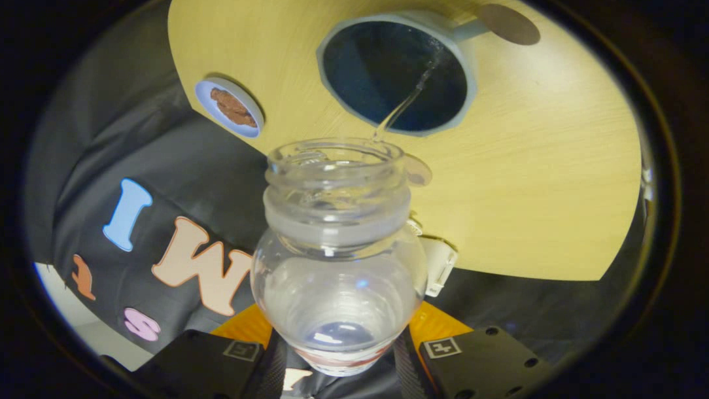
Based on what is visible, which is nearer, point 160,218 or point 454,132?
point 454,132

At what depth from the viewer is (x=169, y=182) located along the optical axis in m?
0.543

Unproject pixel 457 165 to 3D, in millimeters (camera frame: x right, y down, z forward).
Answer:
(163, -62, 308)

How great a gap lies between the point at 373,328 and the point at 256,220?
730mm

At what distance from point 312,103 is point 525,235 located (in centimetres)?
53.2

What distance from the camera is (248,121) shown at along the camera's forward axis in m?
0.413

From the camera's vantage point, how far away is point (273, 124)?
1.408 feet

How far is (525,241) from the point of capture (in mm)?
385

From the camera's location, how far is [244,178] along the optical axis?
2.265ft

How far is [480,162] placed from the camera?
0.901 feet

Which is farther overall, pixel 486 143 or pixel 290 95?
pixel 290 95

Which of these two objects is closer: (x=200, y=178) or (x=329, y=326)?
(x=329, y=326)

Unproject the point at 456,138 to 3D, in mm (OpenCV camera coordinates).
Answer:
(140, -97, 259)

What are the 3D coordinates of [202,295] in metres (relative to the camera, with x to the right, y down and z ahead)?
(-0.552, 0.398, 0.557)

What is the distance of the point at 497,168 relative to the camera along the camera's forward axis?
0.264 m

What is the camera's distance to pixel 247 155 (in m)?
0.693

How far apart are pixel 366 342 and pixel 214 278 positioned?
0.775 metres

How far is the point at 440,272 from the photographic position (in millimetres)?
493

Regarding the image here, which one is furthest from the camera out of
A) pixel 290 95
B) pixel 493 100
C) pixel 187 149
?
pixel 187 149

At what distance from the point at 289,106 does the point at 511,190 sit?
16.54 inches

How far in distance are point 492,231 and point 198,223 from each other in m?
0.883

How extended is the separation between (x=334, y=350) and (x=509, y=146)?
0.297 meters

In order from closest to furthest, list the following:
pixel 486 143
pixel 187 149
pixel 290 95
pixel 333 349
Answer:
pixel 333 349 → pixel 486 143 → pixel 290 95 → pixel 187 149
